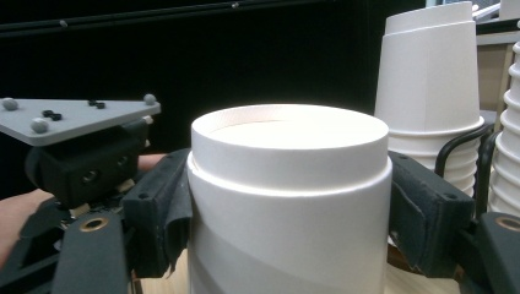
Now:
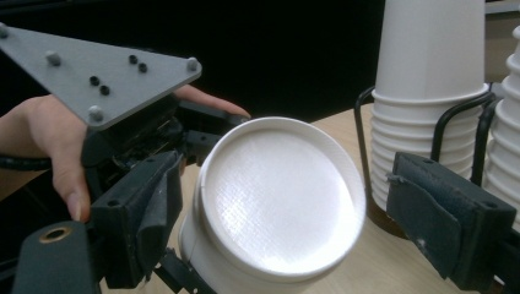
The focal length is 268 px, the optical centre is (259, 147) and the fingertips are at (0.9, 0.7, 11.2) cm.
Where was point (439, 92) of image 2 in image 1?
[438, 125]
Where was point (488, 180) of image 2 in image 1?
[493, 212]
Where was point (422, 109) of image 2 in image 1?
[423, 141]
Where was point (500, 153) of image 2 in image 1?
[503, 186]
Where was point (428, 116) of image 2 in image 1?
[429, 148]
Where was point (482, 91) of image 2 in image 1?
[478, 124]
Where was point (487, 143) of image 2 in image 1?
[490, 176]
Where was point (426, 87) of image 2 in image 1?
[425, 120]
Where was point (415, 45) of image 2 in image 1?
[413, 80]
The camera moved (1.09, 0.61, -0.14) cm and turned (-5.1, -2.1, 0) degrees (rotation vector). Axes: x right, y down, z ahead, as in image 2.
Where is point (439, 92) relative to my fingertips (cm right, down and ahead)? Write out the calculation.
In image 1: (438, 125)
Lens distortion: small
Without the rotation = (438, 125) rotated by (5.1, 2.1, 0) degrees = (455, 100)
Parallax in x = 455 - 439 = 16 px
Pixels from centre = 455 - 259 = 196 px
Depth = (focal length * move right - pixels from centre * move ahead) / parallax = (268 * 1.09 - 196 * (-0.14)) / 16 = (292.12 - (-27.44)) / 16 = 319.56 / 16 = 20.0 cm
Right of the camera = (x - centre x) * depth / focal length = (439 - 259) * 20.0 / 268 = 13.4 cm
Down from the camera = (y - centre y) * depth / focal length = (92 - 147) * 20.0 / 268 = -4.1 cm
From the fingertips = (right, down, depth) - fingertips = (13.4, -4.1, 20.0) - (0.9, 0.7, 11.2) = (12.5, -4.8, 8.8) cm
If I closed now, would that point be between the fingertips? no
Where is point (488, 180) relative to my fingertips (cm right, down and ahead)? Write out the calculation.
In image 1: (493, 212)
Lens distortion: small
Without the rotation = (493, 212) rotated by (5.1, 2.1, 0) degrees = (506, 189)
Parallax in x = 506 - 488 = 18 px
Pixels from centre = 506 - 259 = 247 px
Depth = (focal length * move right - pixels from centre * move ahead) / parallax = (268 * 1.09 - 247 * (-0.14)) / 18 = (292.12 - (-34.58)) / 18 = 326.7 / 18 = 18.1 cm
Right of the camera ≈ 15.7 cm
Down from the camera ≈ 2.3 cm
From the fingertips = (right, down, depth) - fingertips = (15.7, 2.3, 18.1) - (0.9, 0.7, 11.2) = (14.8, 1.6, 6.9) cm
If I closed now, would that point be between the fingertips? no
